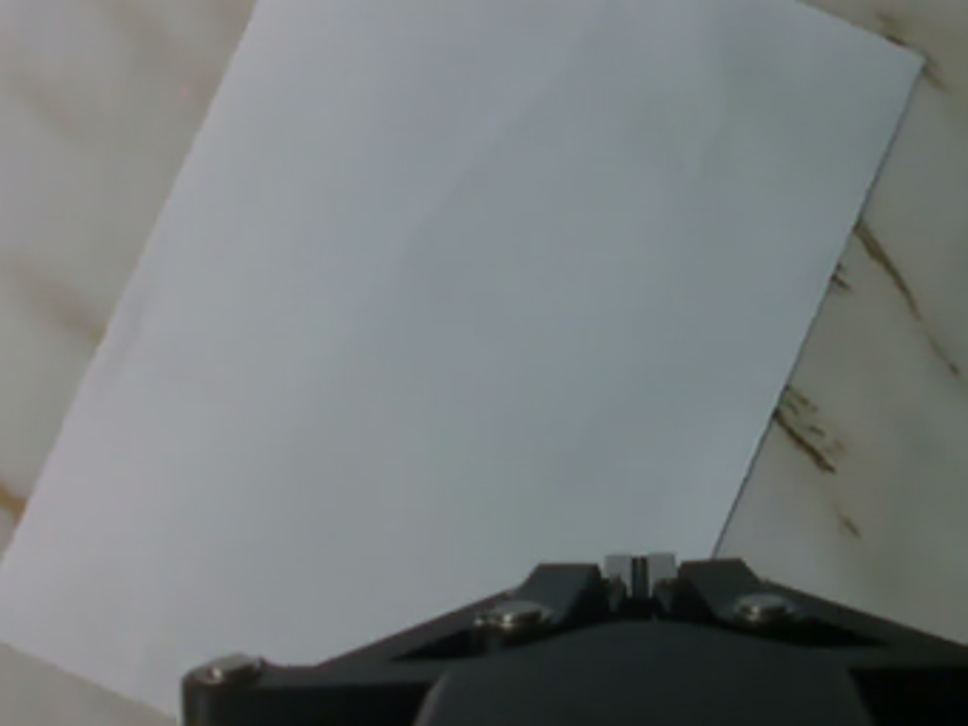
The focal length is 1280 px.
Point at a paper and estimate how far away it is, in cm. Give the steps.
Location: (437, 377)
Edges: (163, 216), (743, 474)
Apparent size = √((743 - 163)² + (474 - 216)²) = 635 px
Real size ≈ 20.8 cm
Depth = focal length × real size / apparent size = 1280 × 20.8 / 635 = 41.9 cm
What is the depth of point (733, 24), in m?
0.42
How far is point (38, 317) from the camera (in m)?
0.42
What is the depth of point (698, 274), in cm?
42.0
